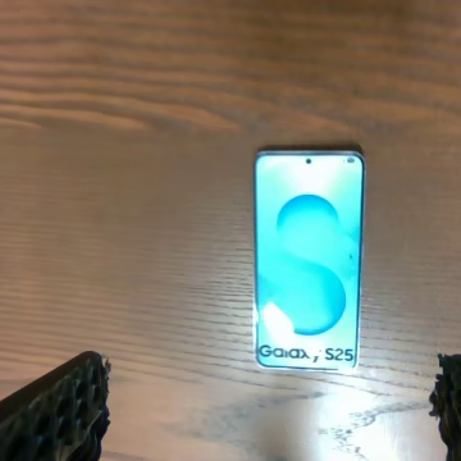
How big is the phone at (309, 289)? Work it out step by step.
Real size ≈ 14.5 cm
Endpoints: (309, 150), (309, 369)
Size in pixels = 369 − 150 = 219 px
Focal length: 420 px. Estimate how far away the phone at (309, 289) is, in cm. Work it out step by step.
Distance = focal length × real size ÷ size in pixels = 420 × 14.5 ÷ 219 = 27.8 cm
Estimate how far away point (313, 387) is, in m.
0.295
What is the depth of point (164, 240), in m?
0.284
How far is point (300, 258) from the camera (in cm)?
26.7
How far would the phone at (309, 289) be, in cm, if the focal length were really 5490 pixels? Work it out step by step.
Distance = focal length × real size ÷ size in pixels = 5490 × 14.5 ÷ 219 = 363.5 cm
